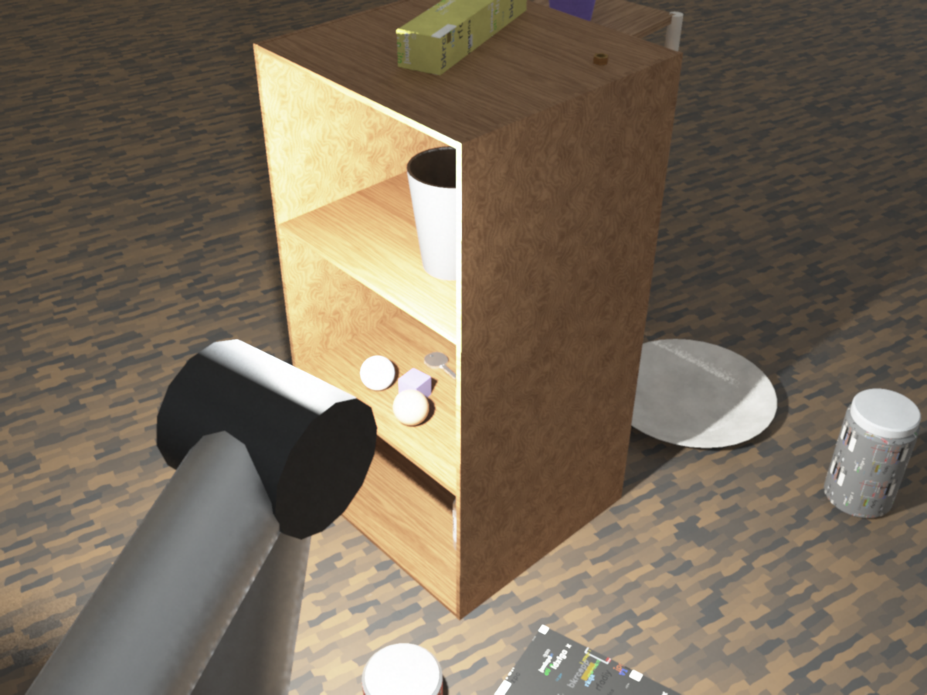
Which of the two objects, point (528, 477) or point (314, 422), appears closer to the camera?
point (314, 422)

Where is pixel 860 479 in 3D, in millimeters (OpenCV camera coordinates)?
(492, 163, 1260)

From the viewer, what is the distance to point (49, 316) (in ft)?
5.40

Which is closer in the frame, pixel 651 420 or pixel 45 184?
pixel 651 420

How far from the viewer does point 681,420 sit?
4.734 feet

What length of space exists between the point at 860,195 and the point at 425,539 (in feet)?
3.97

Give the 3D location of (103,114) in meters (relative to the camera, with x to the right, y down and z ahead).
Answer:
(-0.797, -0.516, 2.256)

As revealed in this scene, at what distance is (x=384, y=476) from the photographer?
4.426 feet

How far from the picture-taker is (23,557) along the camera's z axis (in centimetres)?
124.3

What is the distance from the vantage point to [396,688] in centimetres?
105.9

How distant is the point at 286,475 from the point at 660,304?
1.10m

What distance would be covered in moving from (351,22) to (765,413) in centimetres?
79.4

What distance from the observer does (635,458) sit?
1.39 m

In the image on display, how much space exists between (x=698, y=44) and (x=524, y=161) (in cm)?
192.3

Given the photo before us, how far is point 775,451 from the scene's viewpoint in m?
1.40

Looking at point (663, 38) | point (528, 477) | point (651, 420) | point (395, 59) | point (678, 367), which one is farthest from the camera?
point (663, 38)

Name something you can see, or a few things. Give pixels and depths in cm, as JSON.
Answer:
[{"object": "box", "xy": [452, 32], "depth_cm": 91.5}, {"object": "key", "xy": [439, 362], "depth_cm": 121.8}]

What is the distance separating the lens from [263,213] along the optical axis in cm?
191.2
